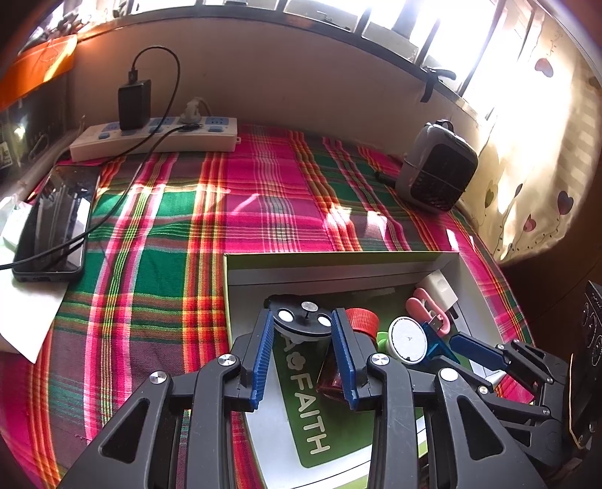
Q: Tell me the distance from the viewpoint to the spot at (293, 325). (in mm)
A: 127 mm
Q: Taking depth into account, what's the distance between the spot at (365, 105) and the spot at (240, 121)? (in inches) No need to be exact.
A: 9 in
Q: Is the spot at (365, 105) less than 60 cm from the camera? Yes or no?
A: Yes
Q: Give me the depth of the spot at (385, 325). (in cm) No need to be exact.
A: 17 cm
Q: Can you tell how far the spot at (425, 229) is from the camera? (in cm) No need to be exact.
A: 30 cm
